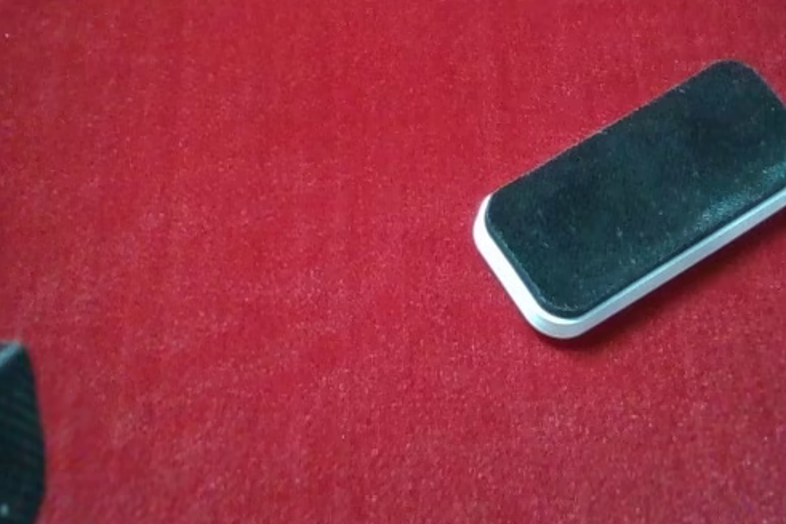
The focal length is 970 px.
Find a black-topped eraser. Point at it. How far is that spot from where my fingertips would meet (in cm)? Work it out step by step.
Where the fingertips would meet: pixel (436, 404), depth ≈ 12.4 cm
Black-topped eraser: pixel (645, 197), depth ≈ 35.3 cm
Ahead = object depth − fingertip depth = 35.3 − 12.4 = 22.9 cm
Right of the fingertips ≈ 8.2 cm
Down from the fingertips ≈ -1.9 cm
Total distance = √(ahead² + right² + down²) = √(22.9² + 8.2² + (-1.9)²) = 24.4 cm
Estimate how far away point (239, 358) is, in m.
0.357
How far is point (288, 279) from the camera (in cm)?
37.0
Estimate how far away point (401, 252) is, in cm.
37.6
